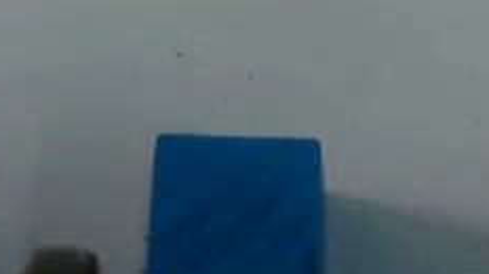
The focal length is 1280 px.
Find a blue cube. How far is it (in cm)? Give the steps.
Pixel: (239, 203)
Endpoints: (149, 235), (324, 240)
Apparent size = sqrt((324 - 149)^2 + (240 - 235)^2) = 175 px
True size ≈ 5.0 cm
Distance = focal length * true size / apparent size = 1280 * 5.0 / 175 = 36.6 cm
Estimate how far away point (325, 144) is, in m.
0.430
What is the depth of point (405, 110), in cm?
43.2
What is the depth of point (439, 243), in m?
0.409
